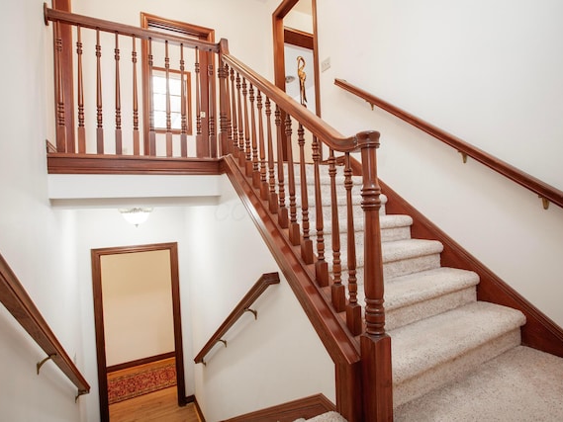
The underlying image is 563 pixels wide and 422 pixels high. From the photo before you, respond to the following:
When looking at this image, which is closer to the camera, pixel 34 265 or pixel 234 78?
pixel 34 265

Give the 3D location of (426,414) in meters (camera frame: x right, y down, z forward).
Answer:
(0.56, 0.78, 1.15)

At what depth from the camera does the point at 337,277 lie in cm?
122

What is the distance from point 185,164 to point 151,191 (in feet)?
1.03

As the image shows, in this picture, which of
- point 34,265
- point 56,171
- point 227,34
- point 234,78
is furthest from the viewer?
point 227,34

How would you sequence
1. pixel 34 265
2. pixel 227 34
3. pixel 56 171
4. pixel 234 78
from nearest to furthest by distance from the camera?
pixel 34 265
pixel 56 171
pixel 234 78
pixel 227 34

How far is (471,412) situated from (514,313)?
0.77 metres

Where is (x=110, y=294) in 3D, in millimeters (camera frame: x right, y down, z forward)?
(-2813, 1365, 4867)

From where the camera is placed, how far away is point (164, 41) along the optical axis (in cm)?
225

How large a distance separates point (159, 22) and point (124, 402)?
5.11m

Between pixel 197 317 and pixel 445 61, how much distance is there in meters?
3.47

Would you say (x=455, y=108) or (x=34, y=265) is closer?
(x=34, y=265)

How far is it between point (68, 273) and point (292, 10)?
14.7 feet

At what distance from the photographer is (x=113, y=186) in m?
2.08

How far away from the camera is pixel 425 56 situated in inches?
86.0

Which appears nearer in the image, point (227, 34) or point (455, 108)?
point (455, 108)

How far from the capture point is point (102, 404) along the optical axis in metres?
3.51

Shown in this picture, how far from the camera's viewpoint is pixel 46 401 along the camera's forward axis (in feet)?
4.78

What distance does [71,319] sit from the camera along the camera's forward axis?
2565 mm

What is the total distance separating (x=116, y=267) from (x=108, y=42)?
334 cm

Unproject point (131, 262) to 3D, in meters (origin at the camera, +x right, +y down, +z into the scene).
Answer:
(-2.54, 0.87, 5.01)

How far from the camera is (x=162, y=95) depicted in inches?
156

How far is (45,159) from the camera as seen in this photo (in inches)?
72.1
